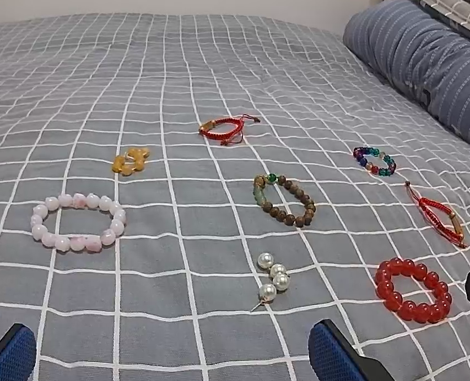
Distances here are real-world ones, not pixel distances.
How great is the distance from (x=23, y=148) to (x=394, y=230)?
406mm

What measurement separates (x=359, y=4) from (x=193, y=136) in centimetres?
123.7

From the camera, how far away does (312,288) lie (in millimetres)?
230

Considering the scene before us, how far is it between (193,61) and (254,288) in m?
0.68

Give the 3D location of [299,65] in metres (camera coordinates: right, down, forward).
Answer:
(0.191, -0.351, 0.898)

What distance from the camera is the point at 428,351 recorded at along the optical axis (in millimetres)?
189

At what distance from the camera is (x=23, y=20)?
98.9 centimetres

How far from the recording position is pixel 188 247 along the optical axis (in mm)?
247

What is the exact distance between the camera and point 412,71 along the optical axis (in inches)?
32.07

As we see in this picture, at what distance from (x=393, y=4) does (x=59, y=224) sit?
3.797 feet

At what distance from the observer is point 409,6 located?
2.847 ft

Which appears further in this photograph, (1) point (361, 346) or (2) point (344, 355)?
(1) point (361, 346)

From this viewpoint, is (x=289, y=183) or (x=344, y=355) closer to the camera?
(x=344, y=355)

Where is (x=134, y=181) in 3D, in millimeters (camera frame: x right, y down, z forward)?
(-92, -10, 304)

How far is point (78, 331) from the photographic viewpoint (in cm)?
17.0

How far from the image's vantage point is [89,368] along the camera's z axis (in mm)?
153

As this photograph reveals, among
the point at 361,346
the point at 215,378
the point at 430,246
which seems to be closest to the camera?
the point at 215,378
